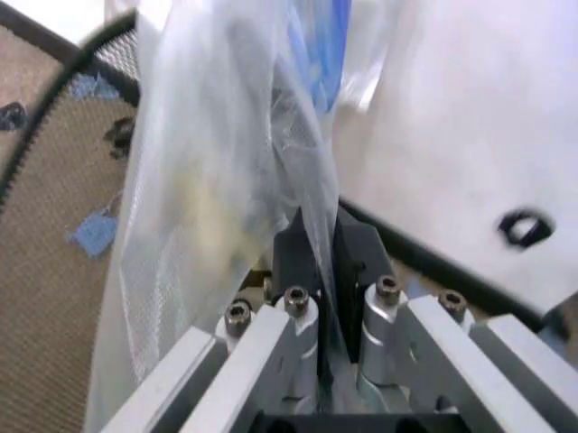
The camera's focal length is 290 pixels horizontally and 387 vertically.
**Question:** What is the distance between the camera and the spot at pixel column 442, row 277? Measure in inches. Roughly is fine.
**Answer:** roughly 20 in

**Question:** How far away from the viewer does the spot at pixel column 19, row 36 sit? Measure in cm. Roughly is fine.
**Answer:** roughly 67 cm

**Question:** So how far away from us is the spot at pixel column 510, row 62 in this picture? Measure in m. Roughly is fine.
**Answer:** roughly 0.31 m

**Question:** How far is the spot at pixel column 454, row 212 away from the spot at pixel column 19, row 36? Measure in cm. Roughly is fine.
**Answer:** roughly 94 cm

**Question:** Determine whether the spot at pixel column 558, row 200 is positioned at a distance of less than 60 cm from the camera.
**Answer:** yes

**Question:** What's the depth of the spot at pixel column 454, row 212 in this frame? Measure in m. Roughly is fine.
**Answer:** roughly 0.43 m

